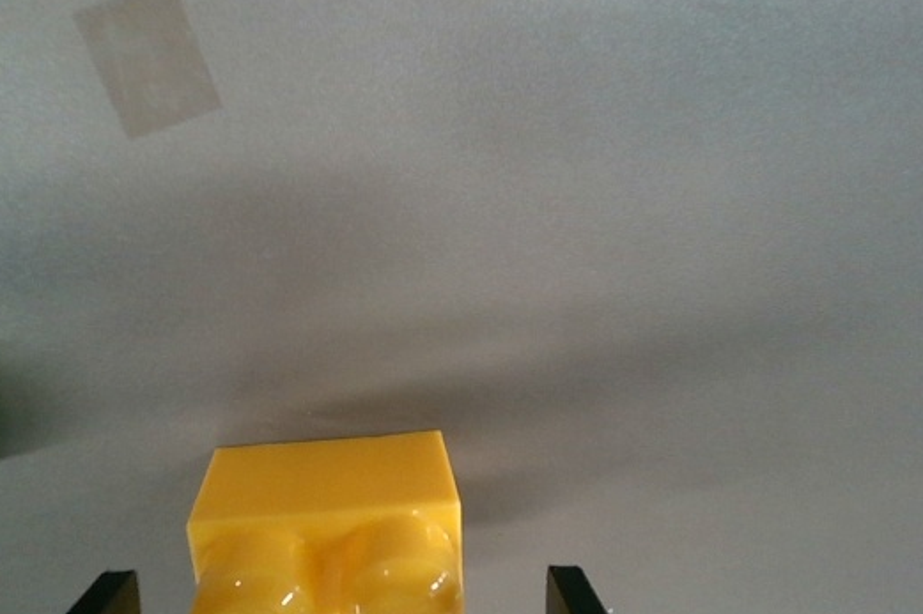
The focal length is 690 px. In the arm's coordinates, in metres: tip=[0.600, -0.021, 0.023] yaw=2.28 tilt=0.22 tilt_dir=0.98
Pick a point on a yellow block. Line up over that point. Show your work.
Yellow block: pixel (326, 549)
Spot straight below the gripper: (346, 581)
Error right in the image: about -0.004 m
Error up in the image: about 0.012 m
Image right, in the arm's axes = (cos(yaw), sin(yaw)) = (cos(2.28), sin(2.28)) = (-0.651, 0.759)
Image up, in the arm's axes = (-sin(yaw), cos(yaw)) = (-0.759, -0.651)
Move = error right * image right + error up * image up = -0.004 * (-0.651, 0.759) + 0.012 * (-0.759, -0.651) = (-0.007, -0.011) m
Target = tip + move = (0.600, -0.021) + (-0.007, -0.011) = (0.593, -0.032) m
Length of the move = sqrt((-0.007)^2 + (-0.011)^2) = 0.013 m
Lined up already (within 0.02 m)? 0.013 < 0.02, so yes
